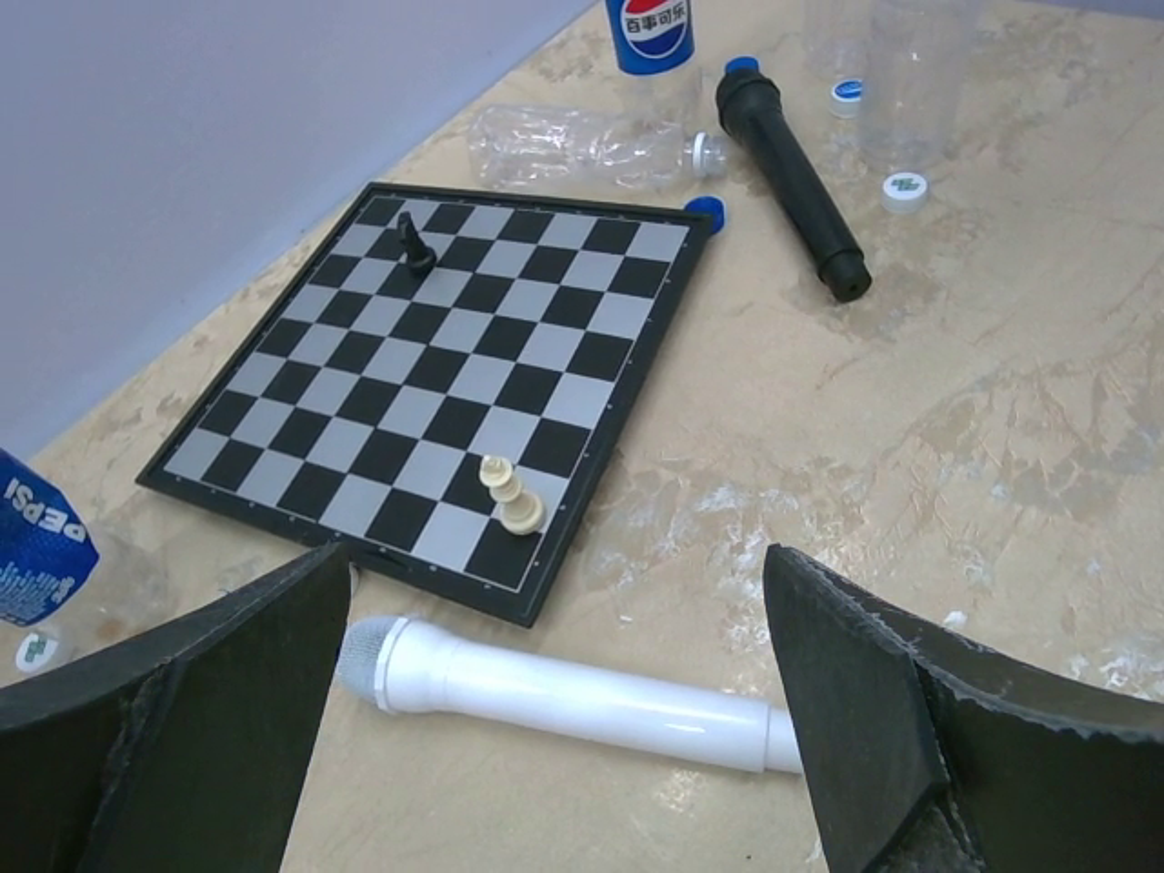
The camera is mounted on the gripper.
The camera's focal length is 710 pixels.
Not the length, the width: how wide is the bottle seen at (559, 150) in cm? 5.4cm
ok so the chessboard and the white microphone, which one is further away from the camera in this shot the chessboard
Who's farther from the camera here, the white cap seen at (906, 190) or the bottle seen at (559, 150)? the bottle
